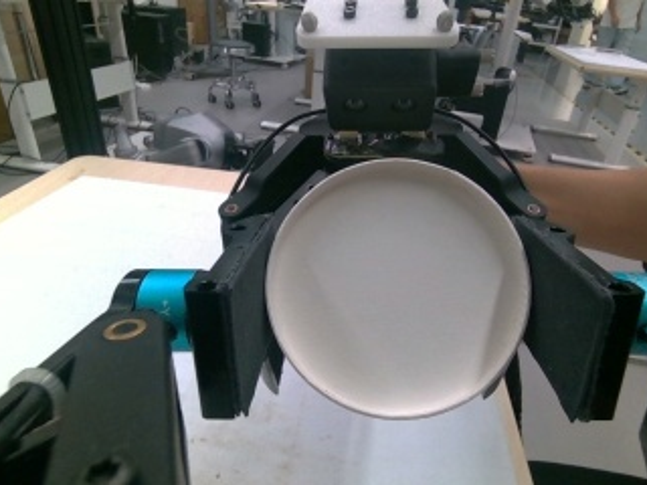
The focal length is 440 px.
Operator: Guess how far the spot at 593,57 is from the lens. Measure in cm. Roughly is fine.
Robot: It's about 288 cm away.
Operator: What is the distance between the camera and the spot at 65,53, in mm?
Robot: Somewhere near 1180 mm.
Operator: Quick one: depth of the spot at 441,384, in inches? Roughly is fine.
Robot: Looks like 4 in.
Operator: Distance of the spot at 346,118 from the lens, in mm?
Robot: Looks like 169 mm.
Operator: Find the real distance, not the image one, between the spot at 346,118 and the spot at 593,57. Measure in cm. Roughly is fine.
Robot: 350 cm or so.
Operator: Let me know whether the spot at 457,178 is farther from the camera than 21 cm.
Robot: no
